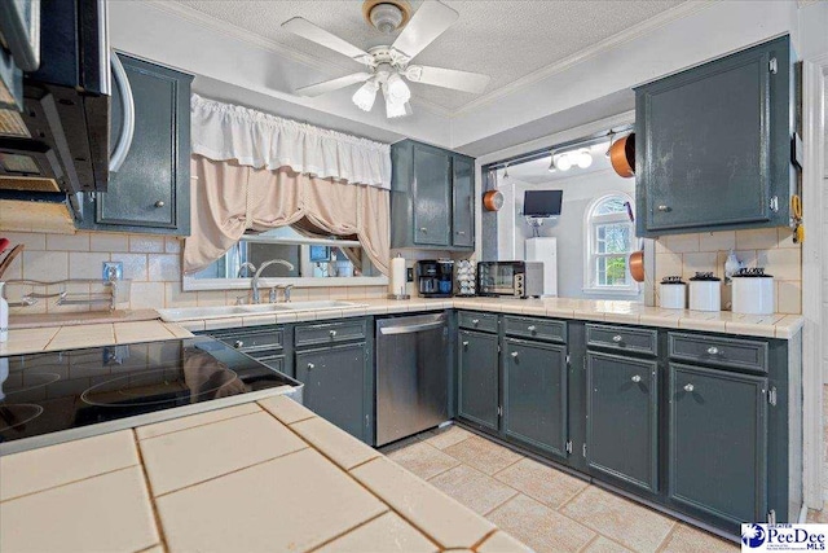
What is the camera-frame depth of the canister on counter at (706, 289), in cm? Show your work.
Edge pixels: (704, 272), (704, 311)
Real span across the line of sight ~ 20.8 cm
Span in the image = 311 - 272 = 39 px
Focal length ~ 400 px
Distance from the camera = focal length * real span / span in the image = 400 * 20.8 / 39 = 213.3 cm
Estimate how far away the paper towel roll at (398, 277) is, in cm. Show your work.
Edge pixels: (398, 256), (398, 297)
Real span across the line of sight ~ 32.5 cm
Span in the image = 297 - 256 = 41 px
Distance from the camera = focal length * real span / span in the image = 400 * 32.5 / 41 = 317.1 cm
